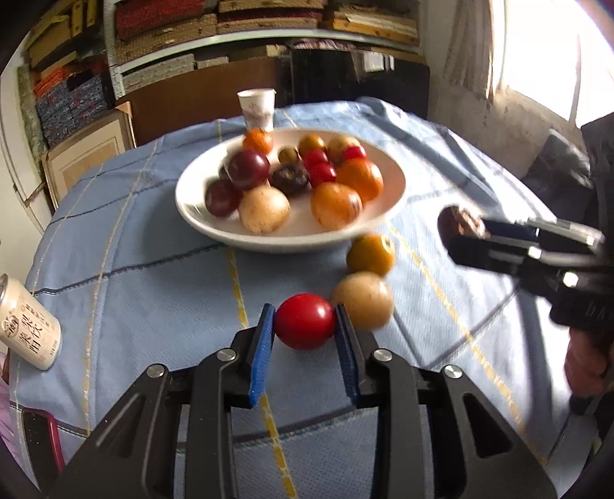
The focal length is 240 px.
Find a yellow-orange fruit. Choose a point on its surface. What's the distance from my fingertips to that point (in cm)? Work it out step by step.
Where the fingertips would meet: pixel (303, 314), depth ≈ 13.1 cm
Yellow-orange fruit: pixel (370, 254), depth ≈ 16.3 cm
Ahead = object depth − fingertip depth = 16.3 − 13.1 = 3.2 cm
Right of the fingertips ≈ 4.8 cm
Down from the fingertips ≈ -3.4 cm
Distance = √(ahead² + right² + down²) = √(3.2² + 4.8² + (-3.4)²) = 6.7 cm
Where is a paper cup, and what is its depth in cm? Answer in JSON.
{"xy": [256, 108], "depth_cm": 38.0}
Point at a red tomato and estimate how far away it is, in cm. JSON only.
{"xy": [304, 321], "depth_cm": 10.7}
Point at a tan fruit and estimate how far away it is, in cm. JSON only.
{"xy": [363, 300], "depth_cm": 14.0}
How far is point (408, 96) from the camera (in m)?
1.176
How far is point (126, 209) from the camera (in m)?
0.264
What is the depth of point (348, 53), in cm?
189.9
